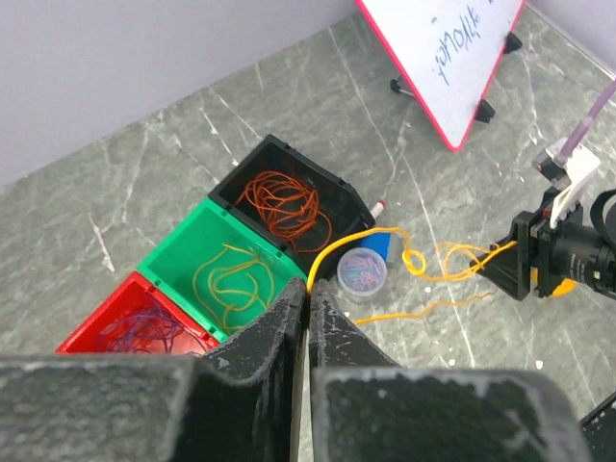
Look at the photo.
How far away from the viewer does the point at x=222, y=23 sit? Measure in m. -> 0.638 meters.
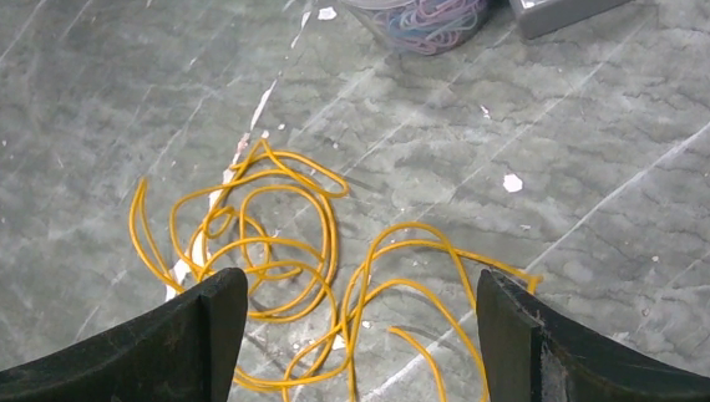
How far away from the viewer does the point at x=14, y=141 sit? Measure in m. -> 0.315 meters.
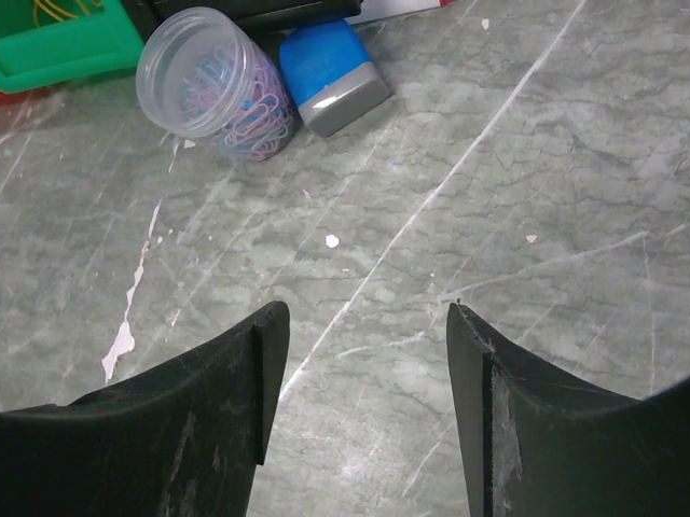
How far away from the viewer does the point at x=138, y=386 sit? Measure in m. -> 0.085 meters.
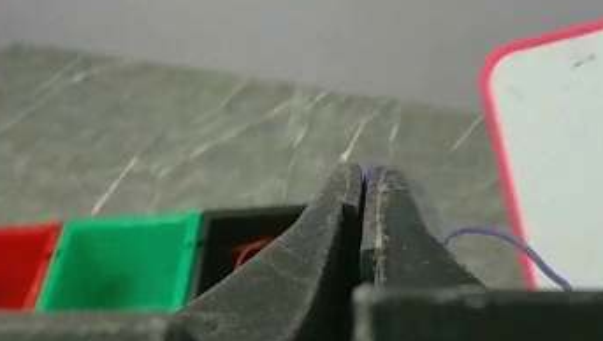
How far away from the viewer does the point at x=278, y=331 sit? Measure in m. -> 0.074 meters.
